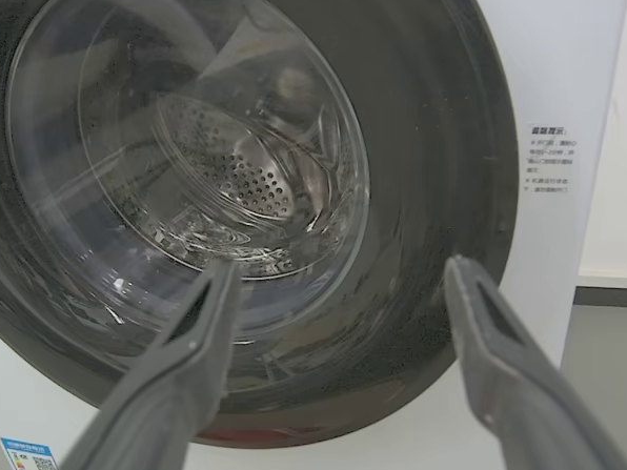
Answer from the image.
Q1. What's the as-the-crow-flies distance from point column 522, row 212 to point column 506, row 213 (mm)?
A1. 53

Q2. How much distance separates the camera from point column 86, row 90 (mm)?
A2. 445

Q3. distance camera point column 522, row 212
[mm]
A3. 365

